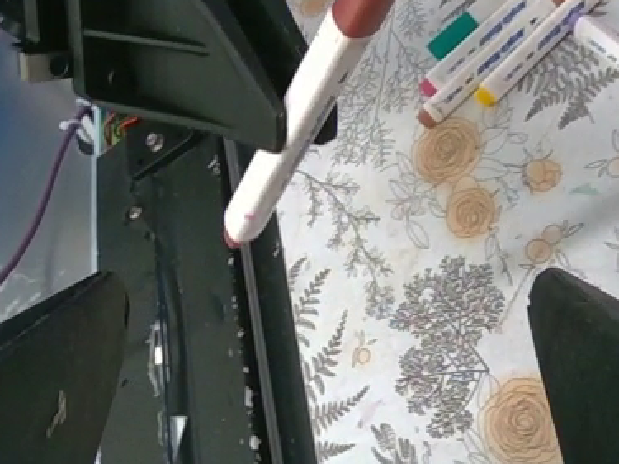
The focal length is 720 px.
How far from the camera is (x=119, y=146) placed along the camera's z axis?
56.6 centimetres

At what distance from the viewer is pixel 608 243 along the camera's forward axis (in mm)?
309

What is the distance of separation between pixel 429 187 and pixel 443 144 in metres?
0.025

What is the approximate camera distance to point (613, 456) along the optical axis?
105 millimetres

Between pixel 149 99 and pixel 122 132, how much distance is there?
1.181ft

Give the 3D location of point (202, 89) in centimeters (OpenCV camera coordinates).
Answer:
(-3.1, -4.2, 20.8)

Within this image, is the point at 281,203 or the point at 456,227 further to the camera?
the point at 281,203

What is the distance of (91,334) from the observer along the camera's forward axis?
12.7 cm

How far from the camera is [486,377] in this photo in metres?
0.322

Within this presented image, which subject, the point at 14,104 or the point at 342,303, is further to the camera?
the point at 14,104

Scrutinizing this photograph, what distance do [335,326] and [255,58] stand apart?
0.213m

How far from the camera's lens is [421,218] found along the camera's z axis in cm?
37.2

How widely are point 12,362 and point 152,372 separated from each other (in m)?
0.363

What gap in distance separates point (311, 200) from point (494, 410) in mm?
167

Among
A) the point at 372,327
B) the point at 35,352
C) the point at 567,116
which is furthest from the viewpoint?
the point at 372,327

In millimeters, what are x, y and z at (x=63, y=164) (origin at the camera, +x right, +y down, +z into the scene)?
(-210, -59, 615)

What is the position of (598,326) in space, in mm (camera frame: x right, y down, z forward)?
(45, 14, 110)

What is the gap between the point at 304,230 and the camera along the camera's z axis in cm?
42.0

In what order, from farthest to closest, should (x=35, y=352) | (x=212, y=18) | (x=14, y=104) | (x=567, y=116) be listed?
(x=14, y=104)
(x=567, y=116)
(x=212, y=18)
(x=35, y=352)

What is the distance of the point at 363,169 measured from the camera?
40.9 centimetres

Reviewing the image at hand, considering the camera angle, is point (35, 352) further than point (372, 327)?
No

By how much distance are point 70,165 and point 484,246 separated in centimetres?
39.1

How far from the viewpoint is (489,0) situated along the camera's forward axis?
1.264 ft
